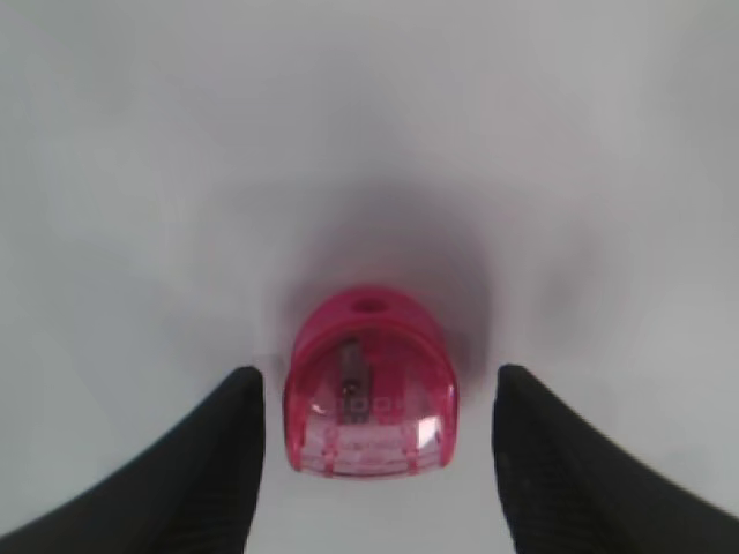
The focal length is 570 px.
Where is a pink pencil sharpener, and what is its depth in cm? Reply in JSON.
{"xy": [371, 389], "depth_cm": 11.5}
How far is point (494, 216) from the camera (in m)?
0.121
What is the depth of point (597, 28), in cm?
11.0
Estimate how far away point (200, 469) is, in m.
0.081
